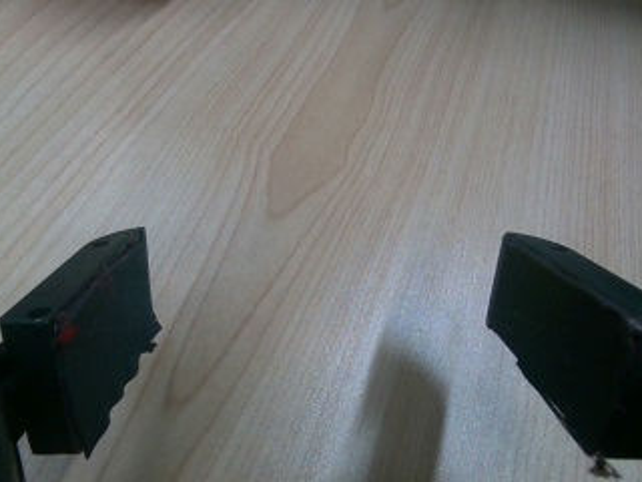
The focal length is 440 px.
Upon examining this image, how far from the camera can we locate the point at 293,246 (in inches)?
4.99

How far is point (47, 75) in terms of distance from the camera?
0.141 meters

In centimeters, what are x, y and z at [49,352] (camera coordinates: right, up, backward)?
(-3.7, -1.5, -5.6)

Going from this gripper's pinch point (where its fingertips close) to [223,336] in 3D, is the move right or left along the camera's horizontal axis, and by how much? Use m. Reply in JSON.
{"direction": "left", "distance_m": 0.024}

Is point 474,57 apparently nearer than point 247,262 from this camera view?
No

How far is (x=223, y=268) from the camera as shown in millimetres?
118

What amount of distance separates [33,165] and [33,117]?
0.020 metres

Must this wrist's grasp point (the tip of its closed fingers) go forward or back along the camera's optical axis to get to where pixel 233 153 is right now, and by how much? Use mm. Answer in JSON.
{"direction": "forward", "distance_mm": 26}

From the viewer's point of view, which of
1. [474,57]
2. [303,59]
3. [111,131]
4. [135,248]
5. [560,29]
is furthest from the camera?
[560,29]

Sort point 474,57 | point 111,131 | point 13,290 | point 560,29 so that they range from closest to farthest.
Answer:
point 13,290 → point 111,131 → point 474,57 → point 560,29

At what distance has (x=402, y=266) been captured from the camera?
0.131m

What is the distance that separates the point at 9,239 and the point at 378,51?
0.152 metres

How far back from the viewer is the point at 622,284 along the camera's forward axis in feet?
0.247

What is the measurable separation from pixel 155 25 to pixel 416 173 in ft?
0.381

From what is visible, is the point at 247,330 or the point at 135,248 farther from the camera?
the point at 247,330

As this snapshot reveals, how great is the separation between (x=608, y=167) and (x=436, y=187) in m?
0.072

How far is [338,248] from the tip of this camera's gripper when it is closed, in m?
0.017

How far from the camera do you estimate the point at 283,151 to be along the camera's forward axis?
14.4cm

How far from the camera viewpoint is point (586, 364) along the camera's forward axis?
0.241 ft

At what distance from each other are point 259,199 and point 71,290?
0.075 metres

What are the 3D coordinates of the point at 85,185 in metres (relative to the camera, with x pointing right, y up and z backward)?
(-0.070, 0.016, -0.123)

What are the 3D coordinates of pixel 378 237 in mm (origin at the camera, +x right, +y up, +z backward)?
(17, 1, -134)

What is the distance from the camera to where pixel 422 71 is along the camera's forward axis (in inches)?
7.12

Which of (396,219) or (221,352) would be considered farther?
(396,219)

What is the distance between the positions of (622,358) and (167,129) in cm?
13.1

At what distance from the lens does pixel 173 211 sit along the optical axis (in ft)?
0.408

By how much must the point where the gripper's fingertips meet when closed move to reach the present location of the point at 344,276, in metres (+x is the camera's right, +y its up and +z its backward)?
(0.007, -0.002, -0.011)
